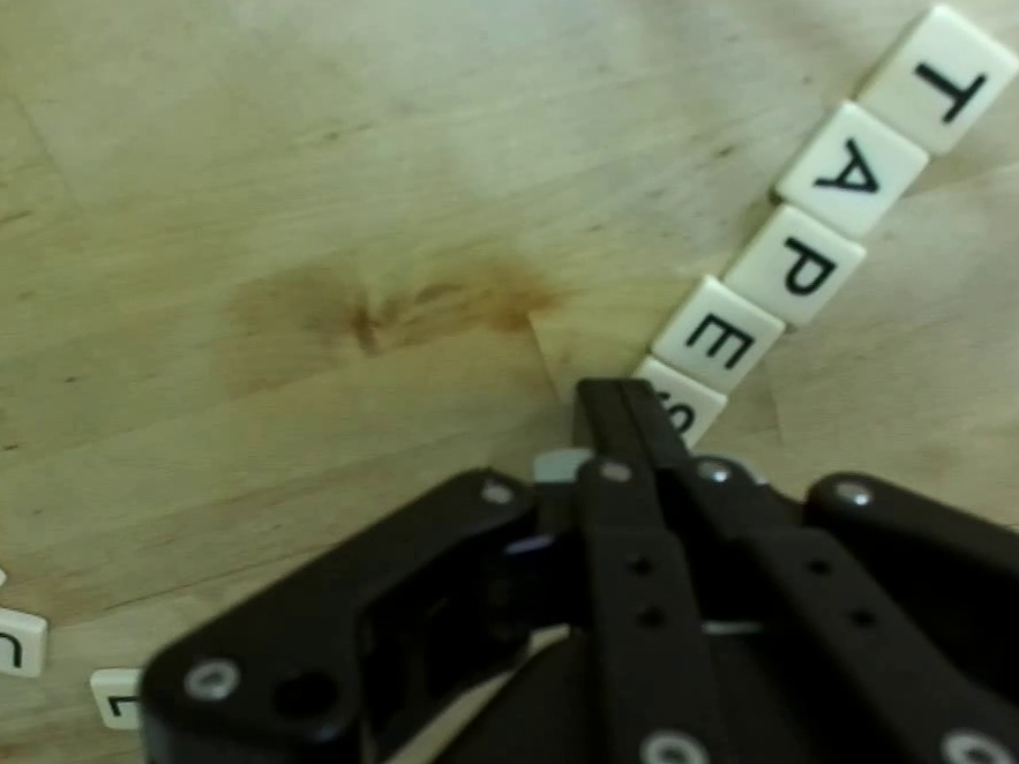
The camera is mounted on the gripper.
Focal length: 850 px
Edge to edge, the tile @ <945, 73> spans 1.9 centimeters.
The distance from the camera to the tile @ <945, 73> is 14.1 centimeters.
